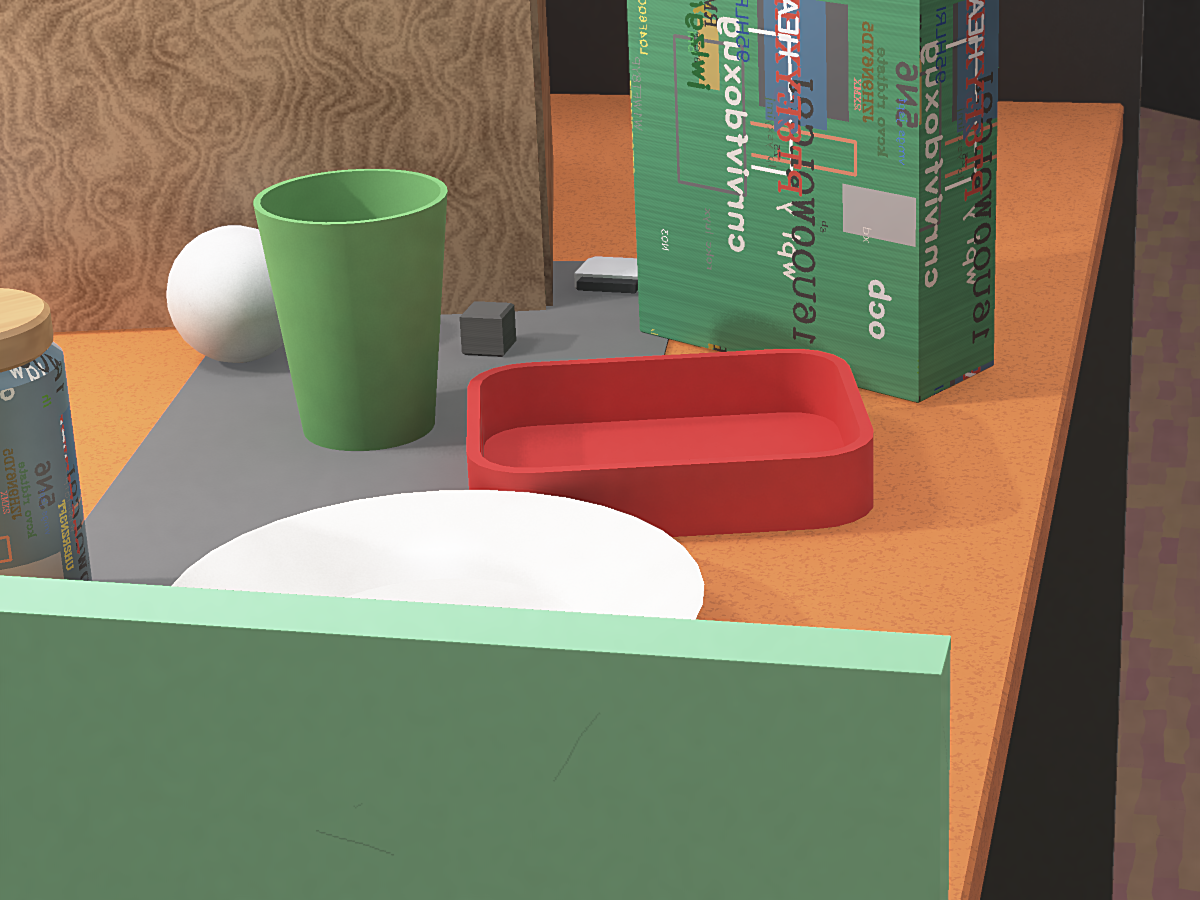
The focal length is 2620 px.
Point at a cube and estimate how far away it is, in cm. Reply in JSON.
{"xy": [488, 329], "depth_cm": 127.0}
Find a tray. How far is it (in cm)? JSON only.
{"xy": [681, 427], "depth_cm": 117.0}
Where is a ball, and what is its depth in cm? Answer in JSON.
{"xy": [225, 296], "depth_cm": 124.3}
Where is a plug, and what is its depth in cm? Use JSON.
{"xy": [607, 275], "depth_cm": 135.9}
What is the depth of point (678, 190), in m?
1.253
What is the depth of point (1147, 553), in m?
3.145
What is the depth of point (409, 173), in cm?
118.4
